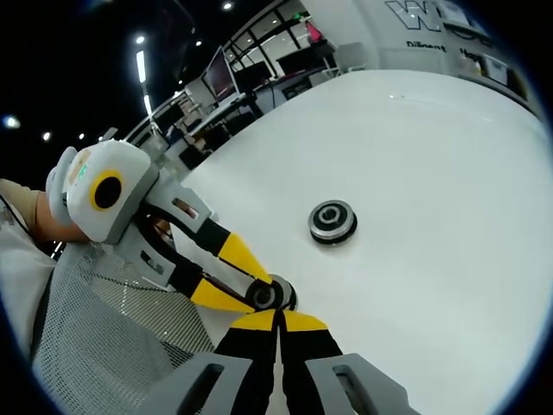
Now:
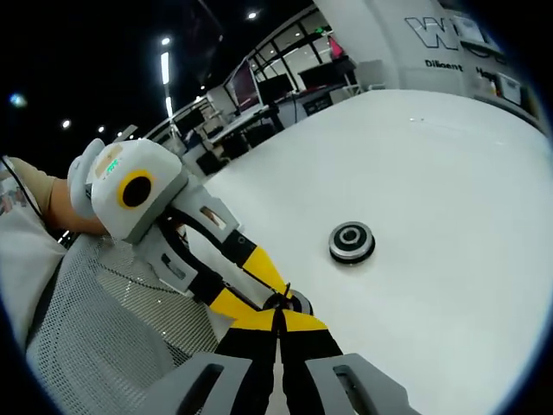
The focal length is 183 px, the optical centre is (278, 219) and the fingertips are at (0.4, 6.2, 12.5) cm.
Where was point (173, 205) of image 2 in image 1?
[146, 201]
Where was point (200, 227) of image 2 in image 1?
[175, 220]
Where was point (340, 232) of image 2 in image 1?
[320, 211]
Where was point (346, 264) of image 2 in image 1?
[327, 244]
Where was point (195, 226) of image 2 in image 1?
[171, 220]
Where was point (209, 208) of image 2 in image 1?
[181, 200]
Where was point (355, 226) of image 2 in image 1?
[334, 204]
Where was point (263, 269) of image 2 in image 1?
[240, 255]
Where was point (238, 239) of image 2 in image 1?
[211, 228]
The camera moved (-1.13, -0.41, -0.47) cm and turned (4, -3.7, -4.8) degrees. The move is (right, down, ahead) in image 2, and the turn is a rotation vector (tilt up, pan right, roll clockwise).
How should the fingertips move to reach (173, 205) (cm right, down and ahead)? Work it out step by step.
Same point in image 1: (146, 201)
Lens distortion: too large to triangulate
Depth ≈ 13.1 cm
Right of the camera ≈ -8.6 cm
Down from the camera ≈ -1.2 cm
Offset = (right, down, depth) − fingertips = (-8.6, -1.2, 13.1) − (0.4, 6.2, 12.5) = (-9.0, -7.4, 0.6) cm
Between the fingers? no
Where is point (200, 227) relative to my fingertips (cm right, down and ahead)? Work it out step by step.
Same point in image 1: (175, 220)
Lens distortion: too large to triangulate
Depth ≈ 13.6 cm
Right of the camera ≈ -6.2 cm
Down from the camera ≈ 0.7 cm
Offset = (right, down, depth) − fingertips = (-6.2, 0.7, 13.6) − (0.4, 6.2, 12.5) = (-6.6, -5.5, 1.1) cm
Between the fingers? no
